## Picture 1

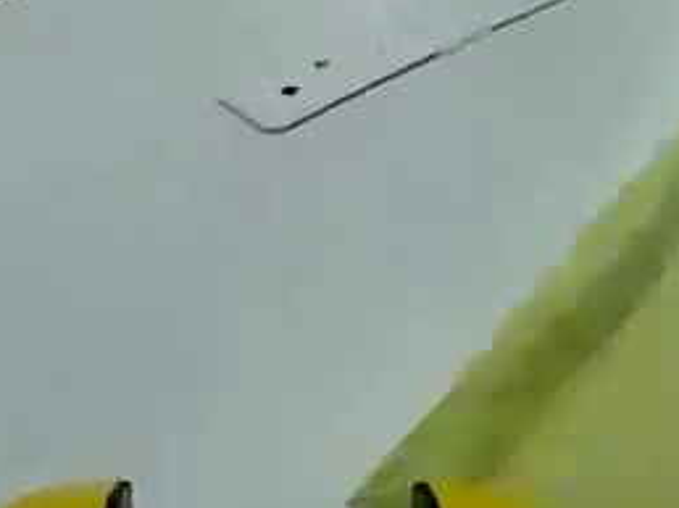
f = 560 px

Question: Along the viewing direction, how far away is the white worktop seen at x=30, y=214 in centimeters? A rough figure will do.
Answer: 26

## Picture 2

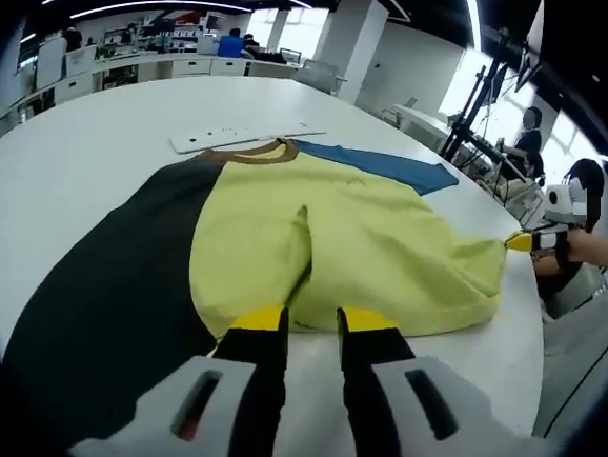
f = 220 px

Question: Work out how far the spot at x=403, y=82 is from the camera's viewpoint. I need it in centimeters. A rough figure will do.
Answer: 364

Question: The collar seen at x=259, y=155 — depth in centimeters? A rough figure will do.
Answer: 27

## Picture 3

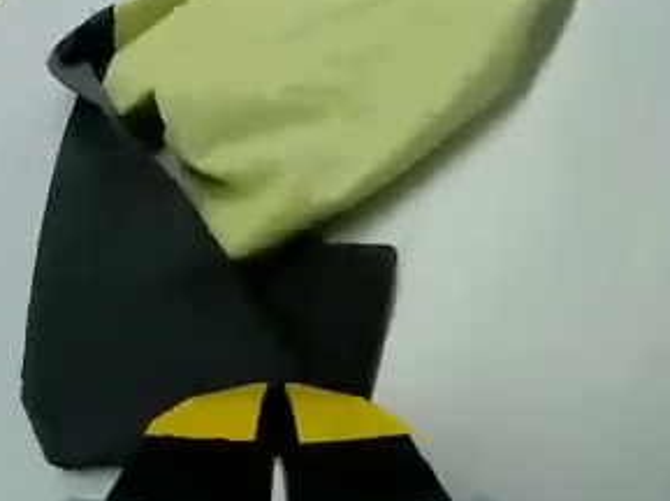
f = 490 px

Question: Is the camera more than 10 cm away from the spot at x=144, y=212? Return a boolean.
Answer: true

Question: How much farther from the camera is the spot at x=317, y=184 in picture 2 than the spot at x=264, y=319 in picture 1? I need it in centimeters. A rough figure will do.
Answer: 6

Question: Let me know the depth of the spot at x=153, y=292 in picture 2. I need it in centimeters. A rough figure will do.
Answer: 11

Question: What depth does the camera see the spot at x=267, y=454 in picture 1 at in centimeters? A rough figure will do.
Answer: 16

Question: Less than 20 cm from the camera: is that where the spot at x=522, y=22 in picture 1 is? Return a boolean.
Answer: false

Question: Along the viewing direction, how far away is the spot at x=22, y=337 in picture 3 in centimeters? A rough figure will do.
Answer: 20

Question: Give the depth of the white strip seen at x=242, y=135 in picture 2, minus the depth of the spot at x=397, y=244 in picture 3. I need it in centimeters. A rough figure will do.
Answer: 14

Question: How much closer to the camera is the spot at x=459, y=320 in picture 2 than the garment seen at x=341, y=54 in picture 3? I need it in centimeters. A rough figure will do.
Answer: 6

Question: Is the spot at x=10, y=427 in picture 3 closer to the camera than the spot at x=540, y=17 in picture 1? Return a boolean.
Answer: true

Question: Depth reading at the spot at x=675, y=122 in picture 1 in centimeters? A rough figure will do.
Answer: 26

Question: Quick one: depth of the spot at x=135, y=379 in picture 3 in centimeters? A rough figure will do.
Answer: 16

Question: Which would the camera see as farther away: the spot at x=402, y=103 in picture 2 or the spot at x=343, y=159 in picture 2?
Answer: spot at x=402, y=103 in picture 2

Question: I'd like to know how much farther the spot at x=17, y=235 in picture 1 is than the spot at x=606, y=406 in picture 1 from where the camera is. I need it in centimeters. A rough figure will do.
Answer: 9

